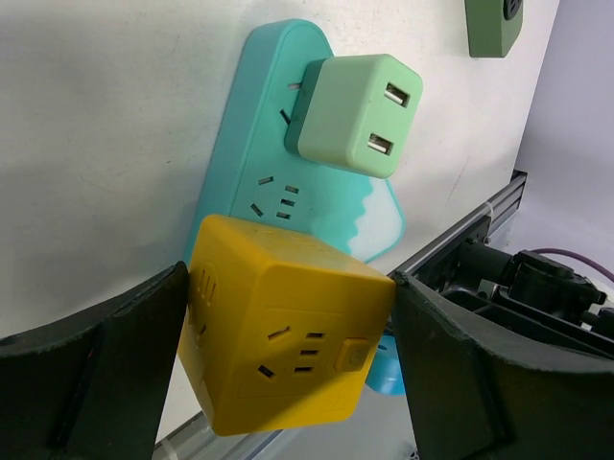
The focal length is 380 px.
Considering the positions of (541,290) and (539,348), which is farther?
(541,290)

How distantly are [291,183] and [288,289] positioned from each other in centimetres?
7.1

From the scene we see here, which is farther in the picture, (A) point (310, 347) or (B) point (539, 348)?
(A) point (310, 347)

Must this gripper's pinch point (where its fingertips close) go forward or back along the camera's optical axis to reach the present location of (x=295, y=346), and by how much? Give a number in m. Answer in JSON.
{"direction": "back", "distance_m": 0.033}

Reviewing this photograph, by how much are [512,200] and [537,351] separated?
0.666 meters

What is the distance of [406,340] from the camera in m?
0.125

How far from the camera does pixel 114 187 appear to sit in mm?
148

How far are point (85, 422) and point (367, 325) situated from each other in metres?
0.086

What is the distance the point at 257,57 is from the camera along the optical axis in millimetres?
154

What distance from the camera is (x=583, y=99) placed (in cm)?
57.3

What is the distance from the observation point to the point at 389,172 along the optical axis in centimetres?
14.0

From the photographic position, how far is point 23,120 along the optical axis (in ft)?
0.392

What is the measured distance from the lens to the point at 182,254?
18.2cm

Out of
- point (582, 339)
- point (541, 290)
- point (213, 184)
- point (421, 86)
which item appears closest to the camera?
point (421, 86)

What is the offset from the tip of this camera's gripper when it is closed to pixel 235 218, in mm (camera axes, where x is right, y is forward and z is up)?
(-23, 8, 23)

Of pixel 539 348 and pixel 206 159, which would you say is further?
pixel 206 159

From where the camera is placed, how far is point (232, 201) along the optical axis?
15.5cm

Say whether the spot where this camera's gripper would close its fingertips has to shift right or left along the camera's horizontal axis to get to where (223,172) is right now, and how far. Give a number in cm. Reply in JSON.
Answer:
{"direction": "left", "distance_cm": 3.0}

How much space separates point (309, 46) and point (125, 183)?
0.307 feet

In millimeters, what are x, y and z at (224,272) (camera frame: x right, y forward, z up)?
(-26, 120, -13)

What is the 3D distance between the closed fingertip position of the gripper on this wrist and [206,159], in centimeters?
7.0

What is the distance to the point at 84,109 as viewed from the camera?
5.16 inches

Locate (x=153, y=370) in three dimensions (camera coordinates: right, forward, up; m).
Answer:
(-0.046, 0.112, -0.042)

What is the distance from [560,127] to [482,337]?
0.676 m

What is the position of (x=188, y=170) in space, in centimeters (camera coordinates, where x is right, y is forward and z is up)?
(-5.3, 16.9, 2.8)

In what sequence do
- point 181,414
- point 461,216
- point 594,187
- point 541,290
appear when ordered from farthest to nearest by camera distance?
1. point 594,187
2. point 461,216
3. point 541,290
4. point 181,414
